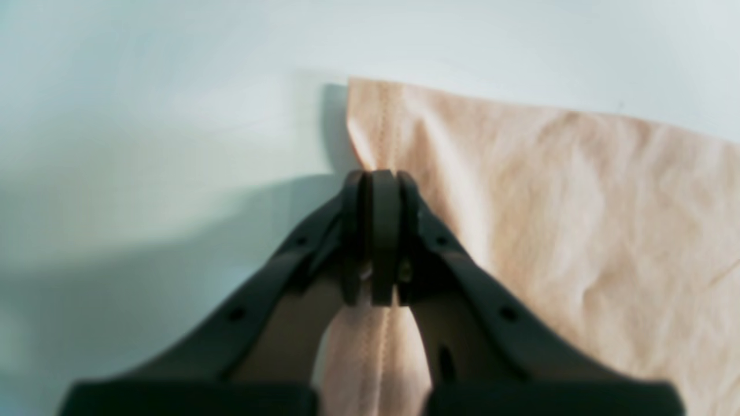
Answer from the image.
the point at (99, 201) range from camera - 109 mm
depth at the point at (129, 175) - 111 mm
the point at (263, 166) camera range - 115 mm
depth to the point at (537, 54) - 132 mm
